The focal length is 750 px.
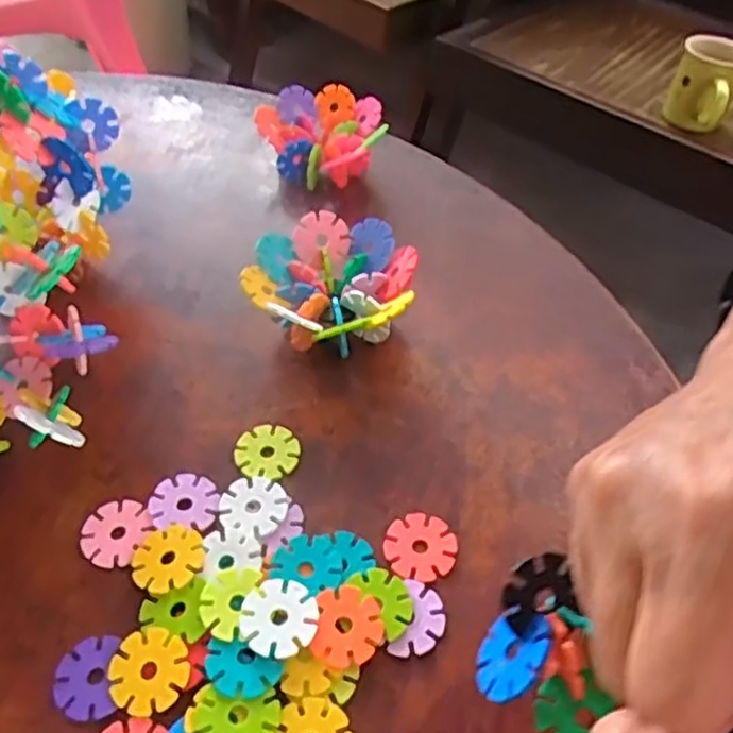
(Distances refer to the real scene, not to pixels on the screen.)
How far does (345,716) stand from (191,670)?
63 millimetres

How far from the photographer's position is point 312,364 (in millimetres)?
408

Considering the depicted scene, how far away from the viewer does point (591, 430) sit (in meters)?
0.378

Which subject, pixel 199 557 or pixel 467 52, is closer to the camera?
pixel 199 557

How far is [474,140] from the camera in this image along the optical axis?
1.076 meters

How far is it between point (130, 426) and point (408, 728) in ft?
0.645

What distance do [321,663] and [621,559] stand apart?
170 millimetres

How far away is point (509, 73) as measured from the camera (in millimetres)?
961

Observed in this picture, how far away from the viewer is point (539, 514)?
347 millimetres

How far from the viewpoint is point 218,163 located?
1.708 ft

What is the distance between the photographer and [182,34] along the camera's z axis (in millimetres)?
1385

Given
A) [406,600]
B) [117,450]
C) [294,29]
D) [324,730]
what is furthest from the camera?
[294,29]

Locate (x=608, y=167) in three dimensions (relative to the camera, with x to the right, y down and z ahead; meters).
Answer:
(0.299, -0.246, 0.932)

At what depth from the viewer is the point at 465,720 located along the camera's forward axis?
0.289 meters

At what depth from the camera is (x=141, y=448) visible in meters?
0.373

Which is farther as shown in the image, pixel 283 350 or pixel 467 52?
pixel 467 52

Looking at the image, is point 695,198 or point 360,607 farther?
point 695,198

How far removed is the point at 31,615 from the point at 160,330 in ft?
0.547

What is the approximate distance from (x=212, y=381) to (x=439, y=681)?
190mm

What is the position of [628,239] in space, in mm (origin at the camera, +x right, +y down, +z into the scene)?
(385, -187, 1109)

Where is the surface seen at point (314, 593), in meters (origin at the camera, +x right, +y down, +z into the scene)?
(-0.022, 0.095, 0.316)

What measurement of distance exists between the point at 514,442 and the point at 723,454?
0.210 metres

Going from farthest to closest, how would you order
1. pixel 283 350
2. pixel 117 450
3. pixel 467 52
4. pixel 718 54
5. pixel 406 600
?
pixel 467 52 → pixel 718 54 → pixel 283 350 → pixel 117 450 → pixel 406 600
